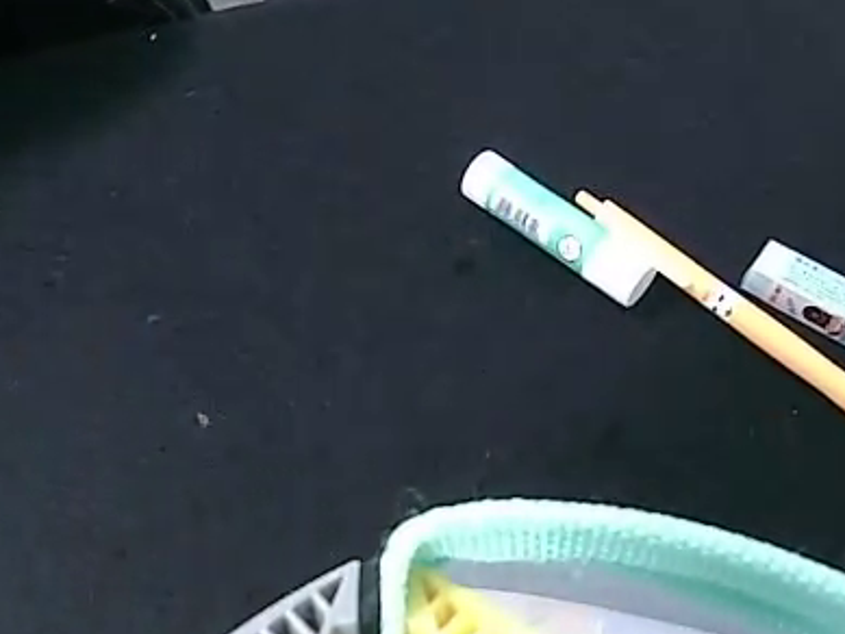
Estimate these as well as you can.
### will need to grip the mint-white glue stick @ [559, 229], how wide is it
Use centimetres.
about 1.6 cm

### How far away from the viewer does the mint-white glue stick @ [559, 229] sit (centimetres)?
about 30.1 cm

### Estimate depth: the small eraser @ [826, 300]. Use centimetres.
about 29.7 cm

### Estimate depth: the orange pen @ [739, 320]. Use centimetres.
about 29.9 cm

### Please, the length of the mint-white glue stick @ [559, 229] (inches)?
about 2.6 in

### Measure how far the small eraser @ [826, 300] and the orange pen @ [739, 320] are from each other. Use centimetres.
about 2.6 cm

